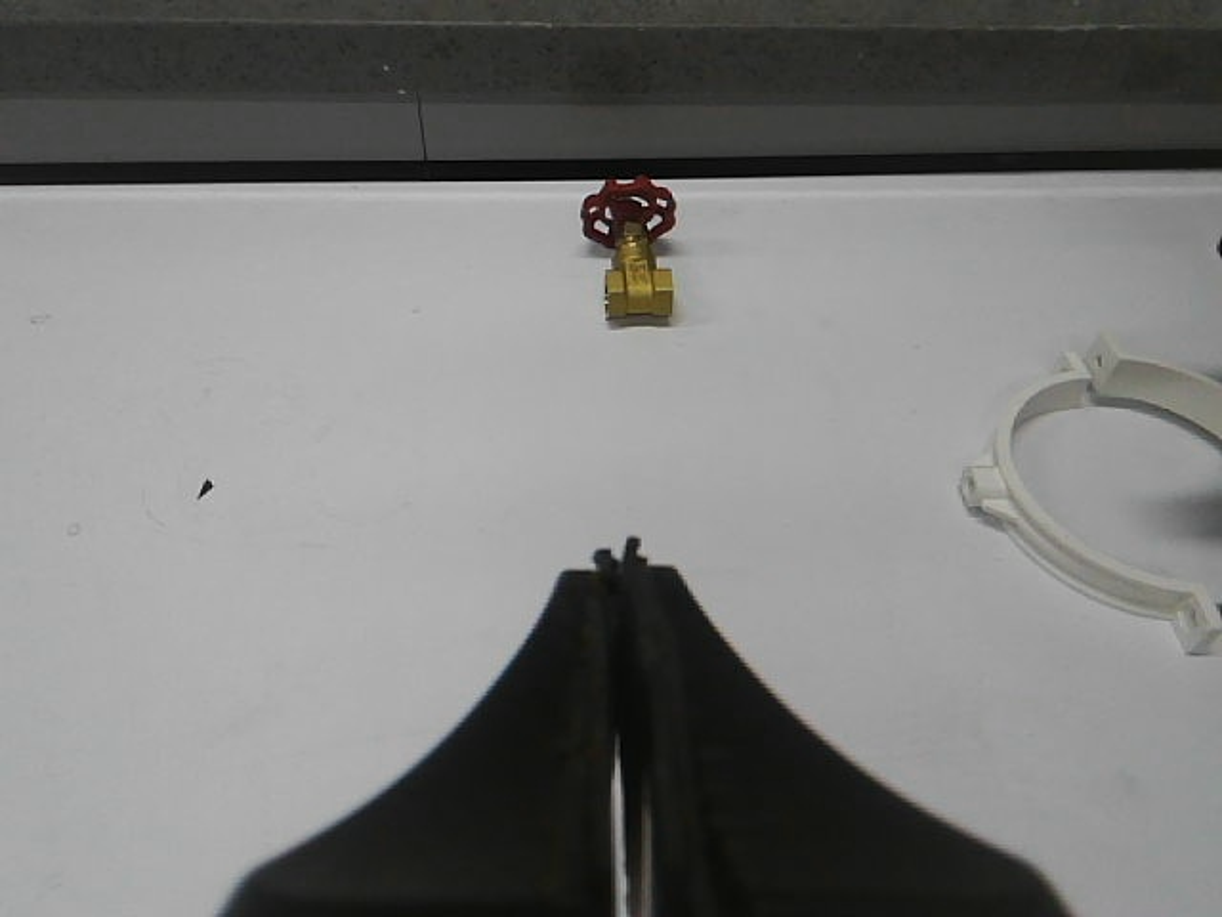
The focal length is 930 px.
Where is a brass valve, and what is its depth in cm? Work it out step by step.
Location: (625, 214)
Edge pixels: (629, 182), (629, 319)
Span in the image = 319 - 182 = 137 px
Physical span ≈ 7.4 cm
Depth = focal length × physical span / span in the image = 930 × 7.4 / 137 = 50.2 cm
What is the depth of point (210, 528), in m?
0.389
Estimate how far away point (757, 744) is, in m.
0.079
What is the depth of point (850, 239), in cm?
54.1
